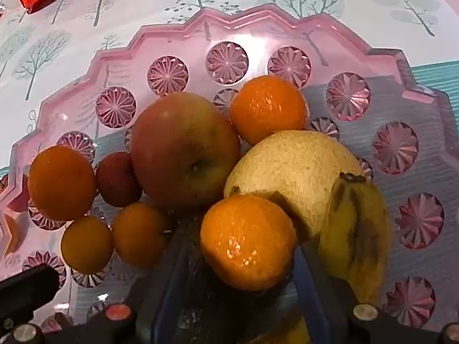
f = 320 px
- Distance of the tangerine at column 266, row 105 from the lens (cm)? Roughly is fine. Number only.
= 17
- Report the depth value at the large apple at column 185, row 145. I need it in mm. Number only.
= 165
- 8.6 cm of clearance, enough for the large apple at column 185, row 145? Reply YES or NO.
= YES.
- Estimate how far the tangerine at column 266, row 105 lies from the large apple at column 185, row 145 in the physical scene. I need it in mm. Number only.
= 49
